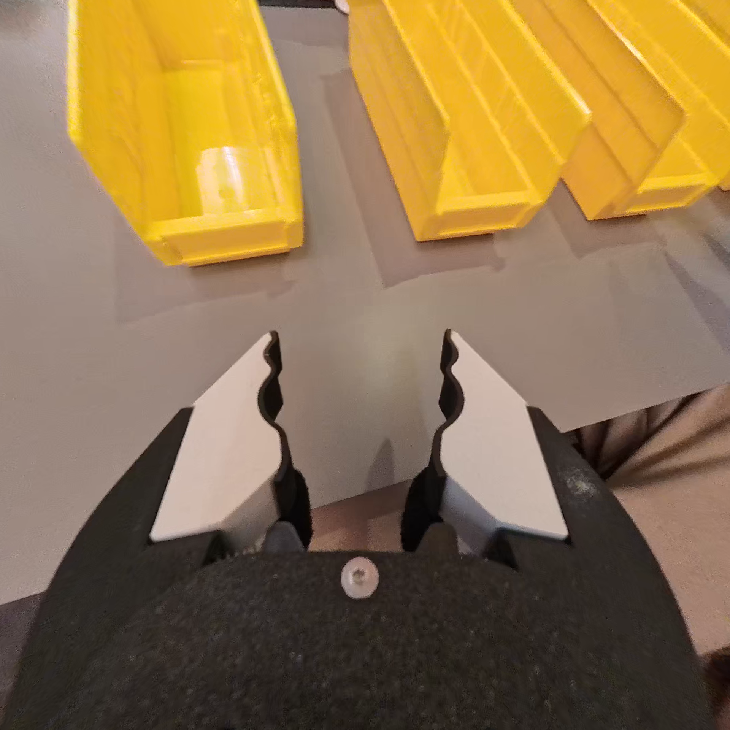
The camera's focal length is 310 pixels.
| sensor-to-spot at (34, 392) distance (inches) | 7.6 |
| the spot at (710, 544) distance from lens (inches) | 9.9 |
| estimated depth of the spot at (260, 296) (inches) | 9.4 |
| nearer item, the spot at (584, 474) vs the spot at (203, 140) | spot at (584, 474) |
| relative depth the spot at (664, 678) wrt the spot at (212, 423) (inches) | -1.6 |
